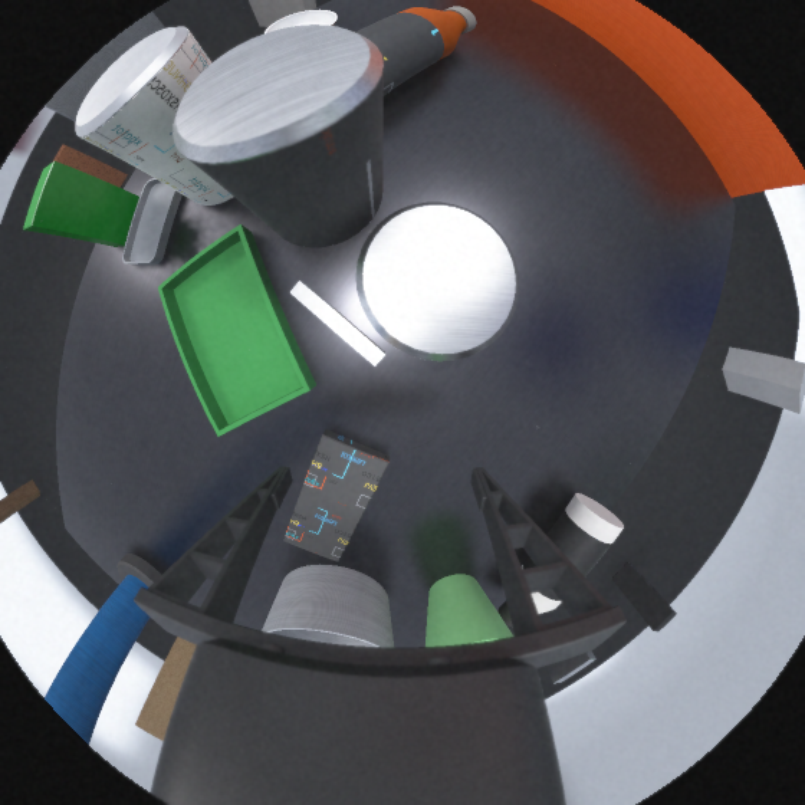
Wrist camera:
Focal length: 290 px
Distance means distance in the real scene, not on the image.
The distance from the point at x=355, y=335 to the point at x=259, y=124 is 11.0cm.
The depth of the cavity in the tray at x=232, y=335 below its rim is 1.3cm.
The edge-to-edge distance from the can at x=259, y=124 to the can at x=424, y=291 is 1.2cm.
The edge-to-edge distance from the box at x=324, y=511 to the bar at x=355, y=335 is 5.2cm.
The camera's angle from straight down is 14 degrees.
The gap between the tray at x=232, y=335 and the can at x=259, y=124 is 1.4cm.
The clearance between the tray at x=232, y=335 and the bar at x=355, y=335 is 1.4cm.
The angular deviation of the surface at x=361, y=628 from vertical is 3 degrees.
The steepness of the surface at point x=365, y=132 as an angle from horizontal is 90 degrees.
